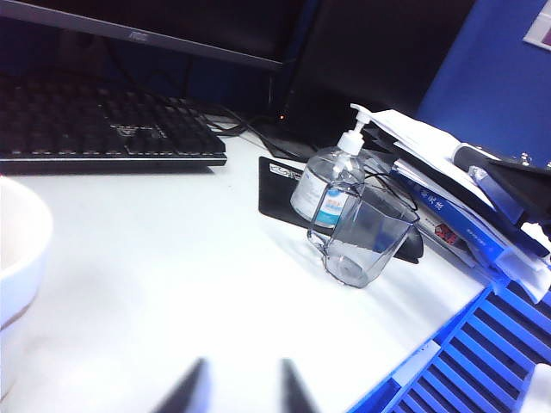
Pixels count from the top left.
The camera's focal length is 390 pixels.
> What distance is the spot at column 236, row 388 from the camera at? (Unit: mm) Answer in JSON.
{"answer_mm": 283}
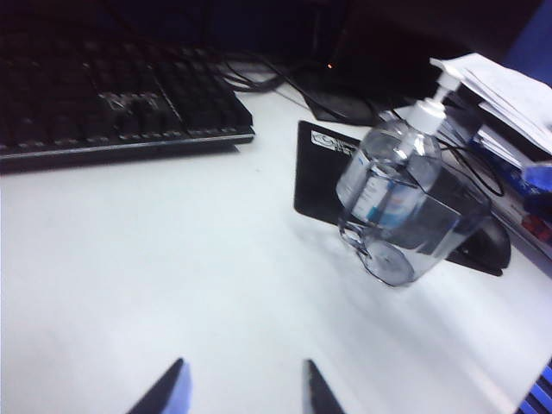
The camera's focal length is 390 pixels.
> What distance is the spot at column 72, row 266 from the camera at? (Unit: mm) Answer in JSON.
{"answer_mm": 263}
